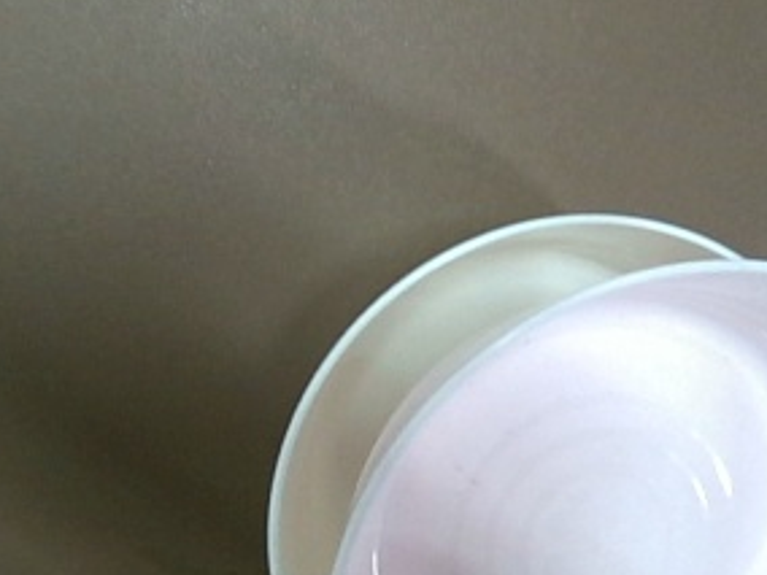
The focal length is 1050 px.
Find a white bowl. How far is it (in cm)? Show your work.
Location: (328, 430)
Edge pixels: (269, 503), (631, 217)
Span in pixels = sqrt((631 - 269)^2 + (503 - 217)^2) = 461 px
Physical span ≈ 10.2 cm
Depth = focal length * physical span / span in pixels = 1050 * 10.2 / 461 = 23.2 cm
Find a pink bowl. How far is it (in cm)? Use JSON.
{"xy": [714, 538], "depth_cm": 19.7}
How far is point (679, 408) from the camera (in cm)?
19.4
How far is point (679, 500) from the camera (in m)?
0.197
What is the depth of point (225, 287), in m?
0.226
